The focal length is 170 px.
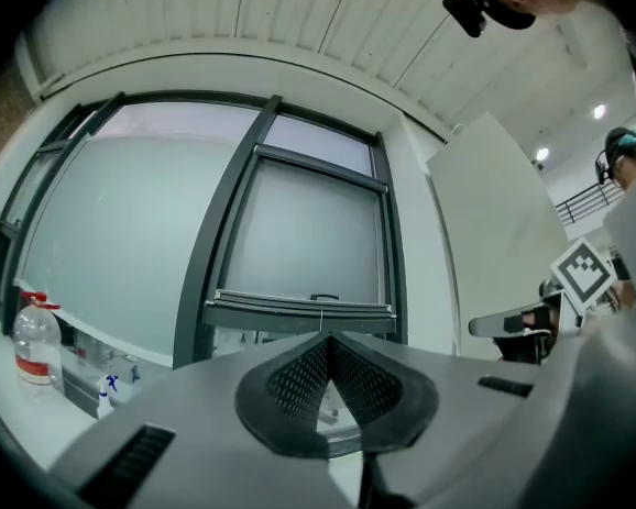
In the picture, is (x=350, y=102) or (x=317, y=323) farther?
(x=350, y=102)

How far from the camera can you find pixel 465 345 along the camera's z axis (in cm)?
41.0

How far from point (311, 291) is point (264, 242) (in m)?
0.320

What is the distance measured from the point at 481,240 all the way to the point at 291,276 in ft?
2.595

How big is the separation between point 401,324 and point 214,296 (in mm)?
824

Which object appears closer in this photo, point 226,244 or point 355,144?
point 226,244

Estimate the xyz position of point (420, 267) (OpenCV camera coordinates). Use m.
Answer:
(0.496, 0.064, 0.716)

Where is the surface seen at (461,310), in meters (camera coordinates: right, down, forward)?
(0.523, 0.208, 0.468)

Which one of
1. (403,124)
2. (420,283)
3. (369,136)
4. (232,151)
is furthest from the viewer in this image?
(369,136)

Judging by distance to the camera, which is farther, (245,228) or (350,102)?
(350,102)

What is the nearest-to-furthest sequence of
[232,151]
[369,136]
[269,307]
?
[269,307]
[232,151]
[369,136]

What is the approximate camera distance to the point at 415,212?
0.811m

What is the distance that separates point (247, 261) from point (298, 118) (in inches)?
50.65

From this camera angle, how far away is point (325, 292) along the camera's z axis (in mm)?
776

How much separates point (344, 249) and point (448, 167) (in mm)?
677

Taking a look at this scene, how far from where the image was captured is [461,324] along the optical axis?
452 millimetres

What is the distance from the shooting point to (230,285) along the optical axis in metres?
0.658

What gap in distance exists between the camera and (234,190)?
0.687 meters

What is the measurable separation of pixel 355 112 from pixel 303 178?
2.907 feet

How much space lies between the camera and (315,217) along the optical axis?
0.891 m

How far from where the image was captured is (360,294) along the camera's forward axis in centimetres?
83.1

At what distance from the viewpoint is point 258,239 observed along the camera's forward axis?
75.7 cm

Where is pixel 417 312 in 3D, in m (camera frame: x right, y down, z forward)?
(0.464, 0.276, 0.677)
